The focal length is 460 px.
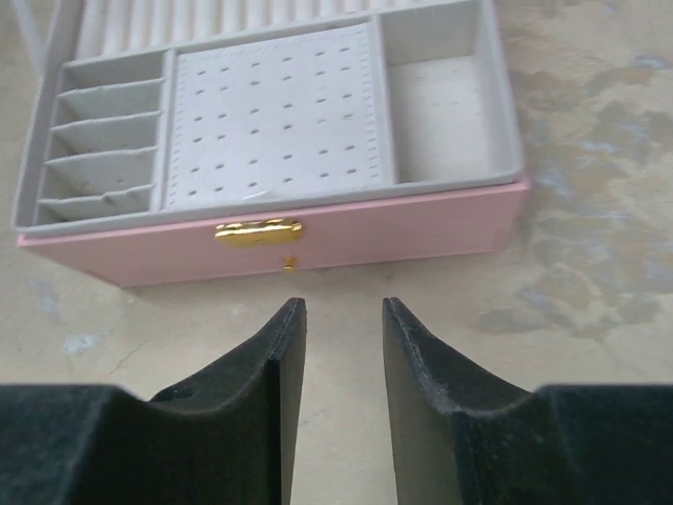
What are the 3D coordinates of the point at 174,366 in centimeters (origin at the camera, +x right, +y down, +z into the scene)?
(-9.2, 6.5, 26.1)

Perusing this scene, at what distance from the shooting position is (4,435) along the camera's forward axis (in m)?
0.03

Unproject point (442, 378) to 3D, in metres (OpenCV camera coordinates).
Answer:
(0.019, 0.023, 0.081)

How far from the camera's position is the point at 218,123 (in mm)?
220

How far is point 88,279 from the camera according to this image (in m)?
0.29

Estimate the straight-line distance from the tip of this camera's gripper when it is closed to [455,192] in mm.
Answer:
71

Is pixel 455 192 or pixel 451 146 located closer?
pixel 455 192

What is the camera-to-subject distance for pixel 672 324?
0.23 meters

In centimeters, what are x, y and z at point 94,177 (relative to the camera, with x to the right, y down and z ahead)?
(-12.3, -3.8, 23.5)

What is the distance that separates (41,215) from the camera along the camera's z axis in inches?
8.64

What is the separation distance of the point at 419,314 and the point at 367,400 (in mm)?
53

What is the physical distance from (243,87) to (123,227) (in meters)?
0.09

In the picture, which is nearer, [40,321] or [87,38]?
[87,38]

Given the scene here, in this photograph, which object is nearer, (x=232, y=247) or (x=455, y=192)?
(x=455, y=192)

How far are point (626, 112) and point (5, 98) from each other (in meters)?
0.44

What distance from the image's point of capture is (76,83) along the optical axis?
0.25 m

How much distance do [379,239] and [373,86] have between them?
2.78 inches

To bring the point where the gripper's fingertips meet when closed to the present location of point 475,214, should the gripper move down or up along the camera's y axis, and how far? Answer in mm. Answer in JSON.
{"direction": "up", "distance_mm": 34}

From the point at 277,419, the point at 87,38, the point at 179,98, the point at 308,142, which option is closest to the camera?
the point at 277,419

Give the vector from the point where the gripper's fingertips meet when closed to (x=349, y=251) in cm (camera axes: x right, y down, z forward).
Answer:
(0.5, -1.8, 8.4)

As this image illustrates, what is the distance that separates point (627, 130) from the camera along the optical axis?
0.26 metres

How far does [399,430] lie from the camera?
0.334 ft

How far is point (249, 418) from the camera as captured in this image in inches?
2.59

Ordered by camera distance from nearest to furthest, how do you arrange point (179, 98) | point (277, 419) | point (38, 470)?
point (38, 470), point (277, 419), point (179, 98)

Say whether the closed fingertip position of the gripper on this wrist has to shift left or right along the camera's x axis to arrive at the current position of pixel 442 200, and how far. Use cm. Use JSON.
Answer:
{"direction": "right", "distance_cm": 4.1}

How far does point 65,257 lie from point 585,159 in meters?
0.29

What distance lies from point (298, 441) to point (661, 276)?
0.21 metres
